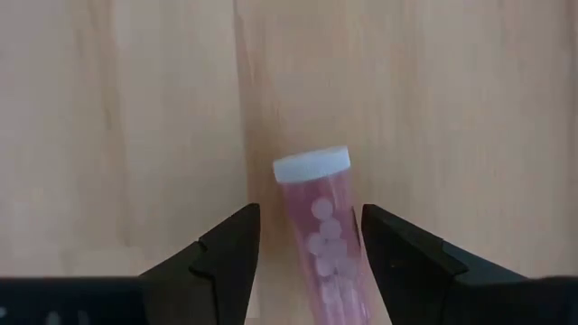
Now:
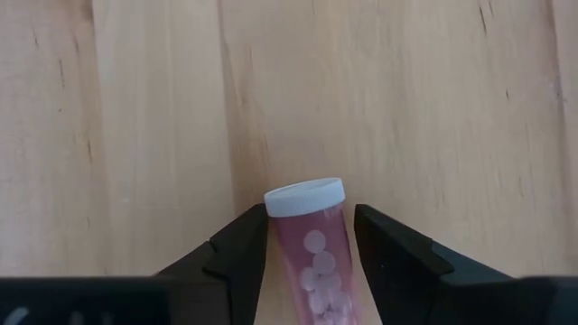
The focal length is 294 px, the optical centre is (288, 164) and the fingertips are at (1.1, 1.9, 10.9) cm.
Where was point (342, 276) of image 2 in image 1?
[349, 243]
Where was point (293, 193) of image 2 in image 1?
[300, 160]
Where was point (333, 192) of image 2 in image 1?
[339, 159]
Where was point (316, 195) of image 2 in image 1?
[323, 162]
